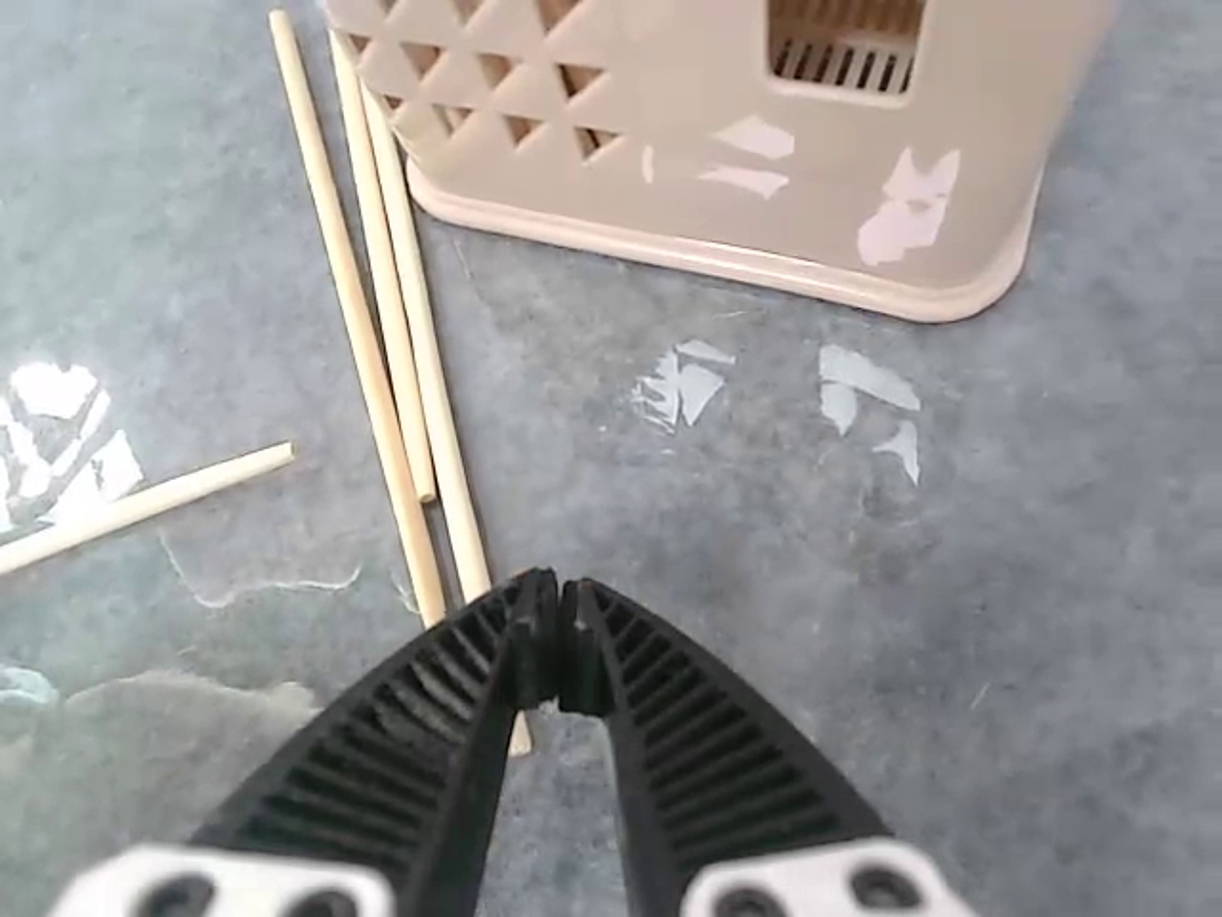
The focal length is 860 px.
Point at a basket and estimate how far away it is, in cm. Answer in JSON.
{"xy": [764, 134], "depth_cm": 15.3}
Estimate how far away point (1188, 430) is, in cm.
16.8
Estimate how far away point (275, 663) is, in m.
0.179
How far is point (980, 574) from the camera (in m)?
0.164
